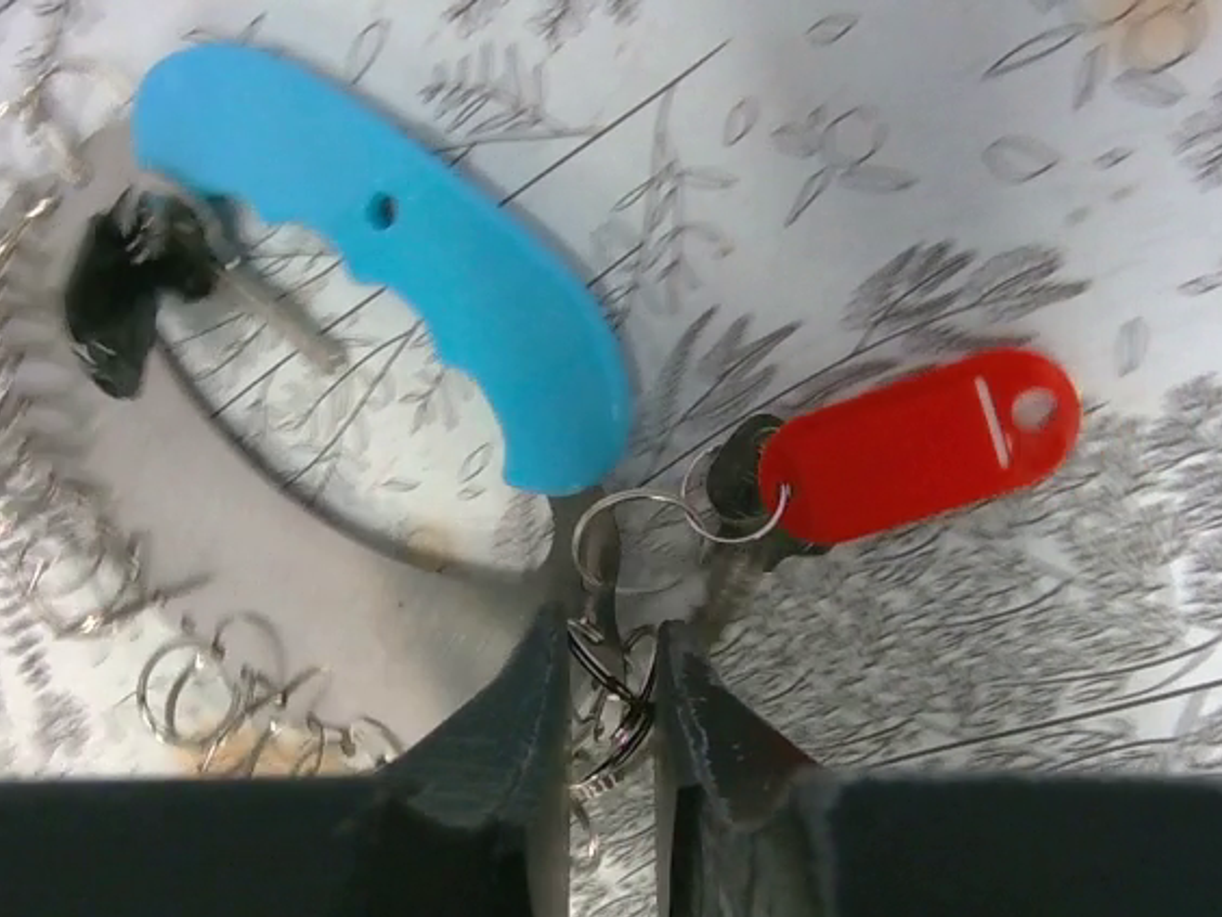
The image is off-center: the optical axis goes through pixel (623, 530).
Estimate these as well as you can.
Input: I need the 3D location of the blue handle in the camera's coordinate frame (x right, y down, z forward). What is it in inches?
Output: (-2.7, -2.9, 6.1)
